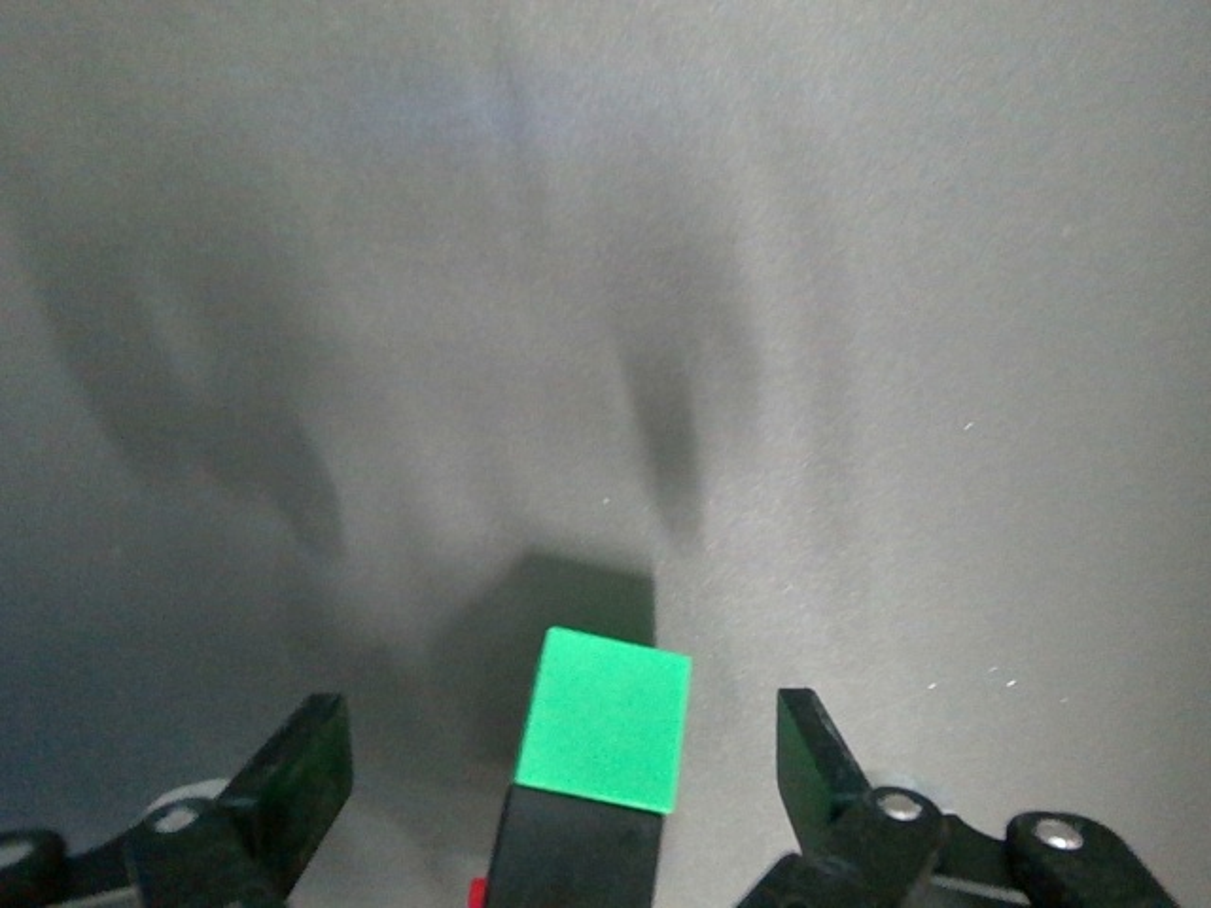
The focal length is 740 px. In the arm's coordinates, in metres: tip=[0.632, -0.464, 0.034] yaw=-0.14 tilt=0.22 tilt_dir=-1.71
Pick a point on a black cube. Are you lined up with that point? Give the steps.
Black cube: at (568, 863)
Where the gripper would land: (565, 739)
Offset right in the image ≈ 0.002 m
Offset up in the image ≈ -0.013 m
Image right, in the arm's axes = (cos(yaw), sin(yaw)) = (cos(-0.14), sin(-0.14)) = (0.990, -0.140)
Image up, in the arm's axes = (-sin(yaw), cos(yaw)) = (0.140, 0.990)
Move = offset right × image right + offset up × image up = 0.002 × (0.990, -0.140) + (-0.013) × (0.140, 0.990) = (0.000, -0.013) m
Goal = tip + move = (0.632, -0.464) + (0.000, -0.013) = (0.632, -0.477) m
Length of the move = √(0.000² + (-0.013)²) = 0.013 m
Lined up (within 0.02 m)? 0.013 < 0.02, so yes
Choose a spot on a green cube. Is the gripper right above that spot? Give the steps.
Green cube: at (606, 717)
Where the gripper would land: (565, 739)
Offset right in the image ≈ 0.010 m
Offset up in the image ≈ 0.009 m
Image right, in the arm's axes = (cos(yaw), sin(yaw)) = (cos(-0.14), sin(-0.14)) = (0.990, -0.140)
Image up, in the arm's axes = (-sin(yaw), cos(yaw)) = (0.140, 0.990)
Move = offset right × image right + offset up × image up = 0.010 × (0.990, -0.140) + 0.009 × (0.140, 0.990) = (0.011, 0.008) m
Goal = tip + move = (0.632, -0.464) + (0.011, 0.008) = (0.643, -0.456) m
Length of the move = √(0.011² + 0.008²) = 0.014 m
Lined up (within 0.02 m)? 0.014 < 0.02, so yes
